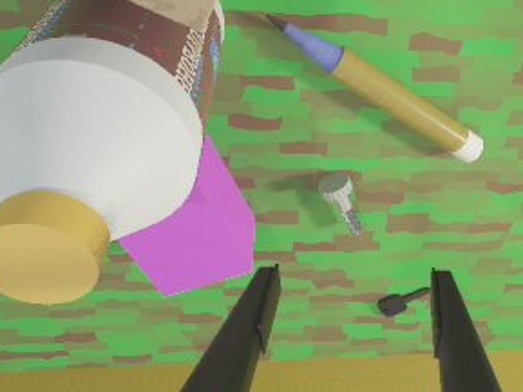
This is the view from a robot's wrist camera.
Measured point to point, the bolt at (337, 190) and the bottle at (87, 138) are 18.0 cm apart.
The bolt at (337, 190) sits 33.4 cm from the camera.
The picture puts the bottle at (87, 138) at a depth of 18.0 cm.
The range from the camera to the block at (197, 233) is 32.1 cm.
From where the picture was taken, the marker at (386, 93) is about 29.4 cm away.
